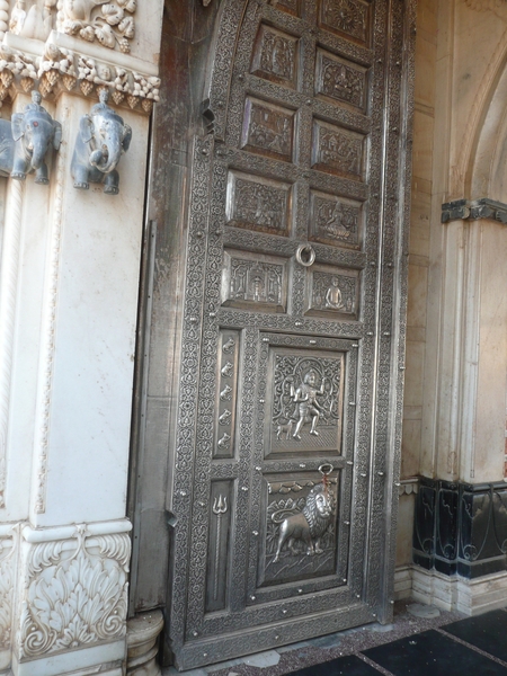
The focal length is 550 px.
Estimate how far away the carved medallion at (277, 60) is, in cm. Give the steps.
Endpoints: (284, 33), (270, 80)
True span ≈ 26.5 cm
Apparent span = √((284 − 270)² + (80 − 33)²) = 49 px
Depth = focal length × true span ÷ apparent span = 550 × 26.5 ÷ 49 = 297.4 cm
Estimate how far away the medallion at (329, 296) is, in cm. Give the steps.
Endpoints: (307, 293), (359, 293)
True span ≈ 29.0 cm
Apparent span = 359 − 307 = 52 px
Depth = focal length × true span ÷ apparent span = 550 × 29.0 ÷ 52 = 306.7 cm
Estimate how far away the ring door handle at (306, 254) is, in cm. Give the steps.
Endpoints: (306, 243), (306, 267)
True span ≈ 13.0 cm
Apparent span = 267 − 243 = 24 px
Depth = focal length × true span ÷ apparent span = 550 × 13.0 ÷ 24 = 297.9 cm
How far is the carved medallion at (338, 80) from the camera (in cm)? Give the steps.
Endpoints: (318, 49), (365, 112)
True span ≈ 45.1 cm
Apparent span = √((365 − 318)² + (112 − 49)²) = 79 px
Depth = focal length × true span ÷ apparent span = 550 × 45.1 ÷ 79 = 314.0 cm
